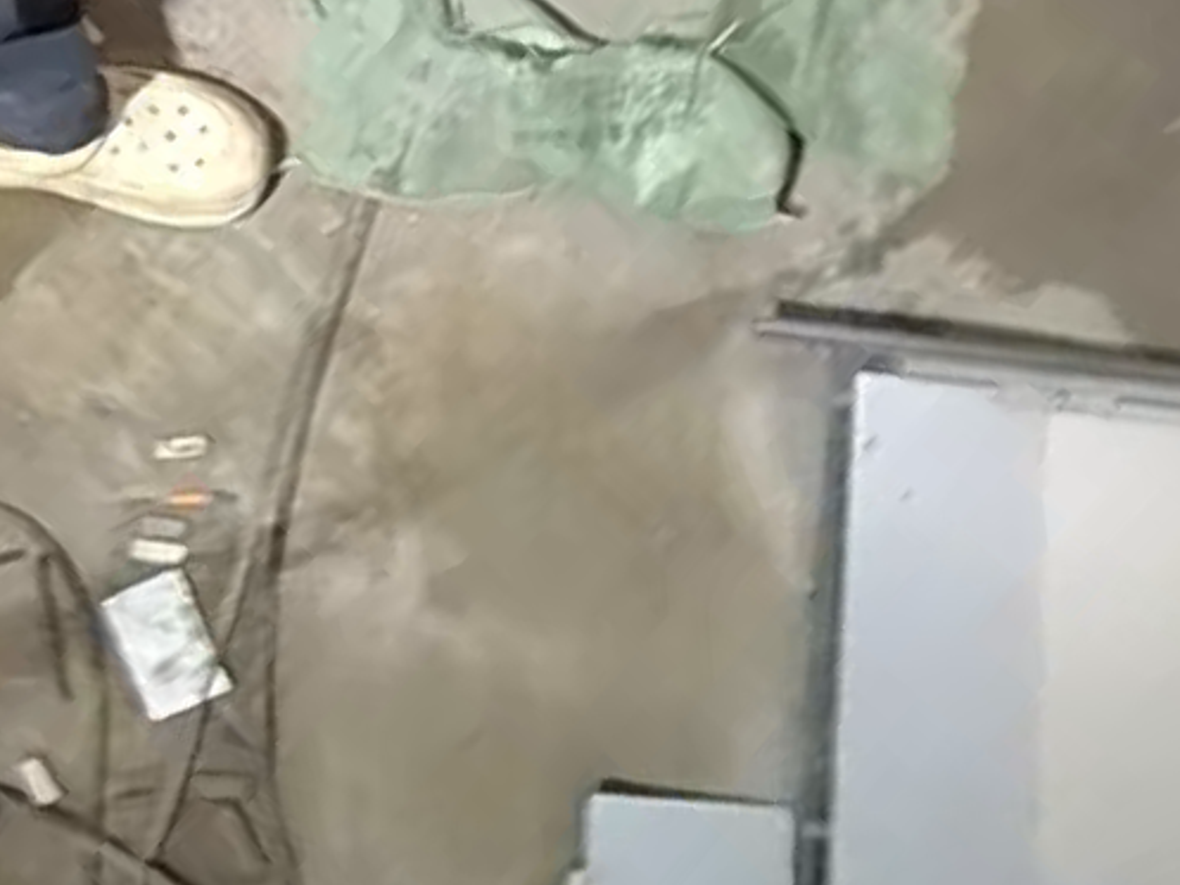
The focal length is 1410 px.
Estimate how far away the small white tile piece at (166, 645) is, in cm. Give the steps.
Edges: (139, 580), (193, 711)
Actual size: about 10.6 cm
Apparent size = sqrt((193 - 139)^2 + (711 - 580)^2) = 142 px
Depth = focal length * actual size / apparent size = 1410 * 10.6 / 142 = 105.3 cm
